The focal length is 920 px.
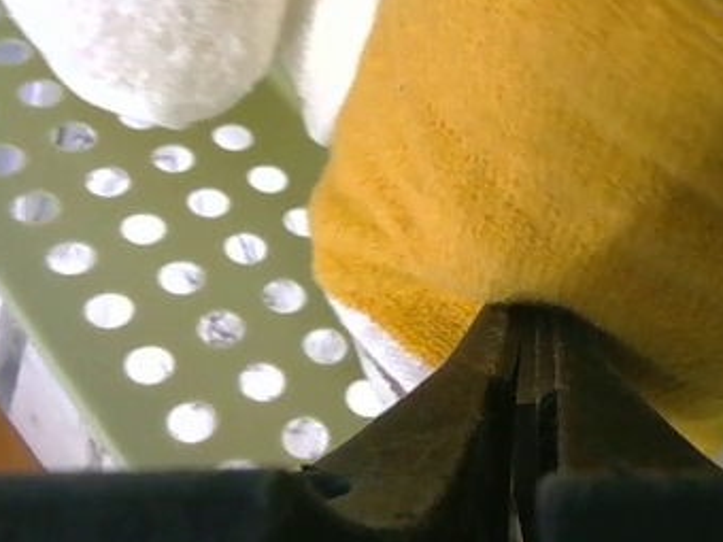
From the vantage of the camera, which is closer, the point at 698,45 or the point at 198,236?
the point at 698,45

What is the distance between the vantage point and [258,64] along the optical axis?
0.643 feet

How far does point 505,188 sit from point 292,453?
0.095 m

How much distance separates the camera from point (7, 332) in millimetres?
565

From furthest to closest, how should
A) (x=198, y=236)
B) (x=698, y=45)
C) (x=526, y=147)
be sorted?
(x=198, y=236) → (x=526, y=147) → (x=698, y=45)

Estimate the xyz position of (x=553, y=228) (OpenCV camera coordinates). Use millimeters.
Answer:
(24, -5, 114)

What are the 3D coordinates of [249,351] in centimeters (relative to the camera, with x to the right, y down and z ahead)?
(-2.2, 1.6, 20.4)

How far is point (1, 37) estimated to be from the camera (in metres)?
0.237

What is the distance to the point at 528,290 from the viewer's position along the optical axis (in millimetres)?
123

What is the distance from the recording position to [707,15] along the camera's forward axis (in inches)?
3.39

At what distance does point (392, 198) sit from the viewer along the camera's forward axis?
135mm

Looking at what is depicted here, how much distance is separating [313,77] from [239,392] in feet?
0.224

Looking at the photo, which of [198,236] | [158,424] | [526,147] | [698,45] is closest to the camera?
[698,45]

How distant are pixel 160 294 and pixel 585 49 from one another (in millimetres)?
132

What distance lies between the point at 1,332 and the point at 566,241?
513 millimetres

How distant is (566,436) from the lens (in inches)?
3.30

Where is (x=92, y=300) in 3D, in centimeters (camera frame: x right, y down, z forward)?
(-5.3, 0.5, 20.7)

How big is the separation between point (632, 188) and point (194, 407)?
11.7 centimetres

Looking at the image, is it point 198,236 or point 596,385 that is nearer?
point 596,385

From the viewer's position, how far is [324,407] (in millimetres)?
199

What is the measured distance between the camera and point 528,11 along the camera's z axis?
0.100m

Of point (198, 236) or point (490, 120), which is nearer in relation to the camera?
point (490, 120)

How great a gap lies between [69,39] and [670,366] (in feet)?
0.425
